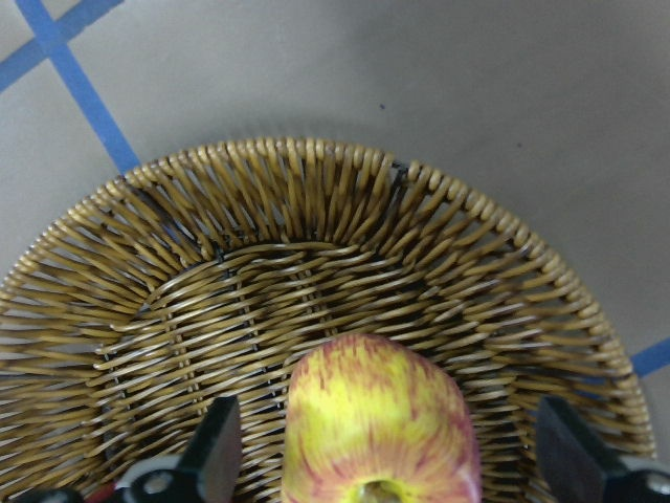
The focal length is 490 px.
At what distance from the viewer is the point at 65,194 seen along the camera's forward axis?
224mm

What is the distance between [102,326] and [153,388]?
36 millimetres

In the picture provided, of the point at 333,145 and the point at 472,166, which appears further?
the point at 472,166

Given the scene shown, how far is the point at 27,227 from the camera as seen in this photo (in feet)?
0.751

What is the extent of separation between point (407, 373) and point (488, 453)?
3.06 inches

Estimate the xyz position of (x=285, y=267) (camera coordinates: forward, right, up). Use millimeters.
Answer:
(207, -25, -7)

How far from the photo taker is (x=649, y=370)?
20.8 centimetres

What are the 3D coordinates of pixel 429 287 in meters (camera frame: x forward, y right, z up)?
(0.202, 0.035, -0.015)

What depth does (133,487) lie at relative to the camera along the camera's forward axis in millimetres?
100

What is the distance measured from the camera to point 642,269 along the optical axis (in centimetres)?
20.0

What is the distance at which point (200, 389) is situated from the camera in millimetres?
218

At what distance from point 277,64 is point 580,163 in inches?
5.12

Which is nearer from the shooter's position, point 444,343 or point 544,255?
point 544,255

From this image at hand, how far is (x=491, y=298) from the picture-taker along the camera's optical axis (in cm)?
20.0

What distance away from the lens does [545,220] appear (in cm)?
20.1

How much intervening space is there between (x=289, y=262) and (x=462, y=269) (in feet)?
0.232

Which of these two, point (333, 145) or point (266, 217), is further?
point (266, 217)

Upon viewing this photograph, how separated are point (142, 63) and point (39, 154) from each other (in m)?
0.065

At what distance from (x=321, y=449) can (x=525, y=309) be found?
3.73 inches

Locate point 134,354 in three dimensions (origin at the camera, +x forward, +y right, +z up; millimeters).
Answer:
(218, -94, -46)

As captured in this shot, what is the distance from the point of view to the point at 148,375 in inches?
8.62
